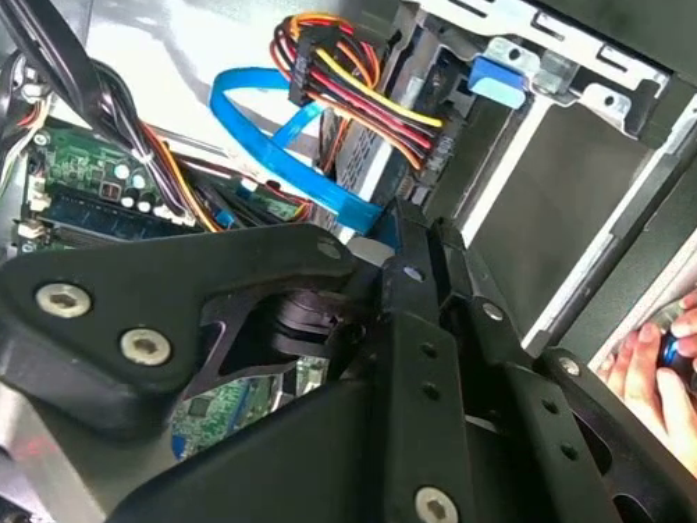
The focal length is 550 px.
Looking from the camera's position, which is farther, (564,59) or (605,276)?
(605,276)

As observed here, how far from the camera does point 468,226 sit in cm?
19.4

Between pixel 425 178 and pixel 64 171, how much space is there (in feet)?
0.77

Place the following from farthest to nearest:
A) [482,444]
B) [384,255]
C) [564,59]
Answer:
[564,59] > [384,255] > [482,444]

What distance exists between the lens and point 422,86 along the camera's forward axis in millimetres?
175

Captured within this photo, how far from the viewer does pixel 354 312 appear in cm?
11.8

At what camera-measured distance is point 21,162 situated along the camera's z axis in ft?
1.05

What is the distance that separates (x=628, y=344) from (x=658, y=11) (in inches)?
14.07

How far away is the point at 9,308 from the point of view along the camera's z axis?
0.226 feet

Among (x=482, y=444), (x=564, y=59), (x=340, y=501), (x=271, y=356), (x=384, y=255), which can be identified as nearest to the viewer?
(x=340, y=501)

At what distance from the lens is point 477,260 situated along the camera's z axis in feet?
0.49

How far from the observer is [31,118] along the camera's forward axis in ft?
0.93

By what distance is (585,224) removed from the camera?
0.727 feet

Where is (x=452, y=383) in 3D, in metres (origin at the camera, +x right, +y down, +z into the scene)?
(0.017, 0.020, 0.088)

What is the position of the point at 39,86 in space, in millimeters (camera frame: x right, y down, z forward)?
(-143, -81, 264)

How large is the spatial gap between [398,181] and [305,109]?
0.09 m

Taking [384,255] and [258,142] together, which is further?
[258,142]

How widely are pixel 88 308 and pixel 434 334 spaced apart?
0.182ft

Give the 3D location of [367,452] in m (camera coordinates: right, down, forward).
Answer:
(0.003, 0.026, 0.075)

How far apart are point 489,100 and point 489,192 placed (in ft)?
0.10

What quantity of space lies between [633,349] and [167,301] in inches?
17.34

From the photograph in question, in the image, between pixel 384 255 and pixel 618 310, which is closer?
pixel 384 255

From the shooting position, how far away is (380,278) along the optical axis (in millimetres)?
122
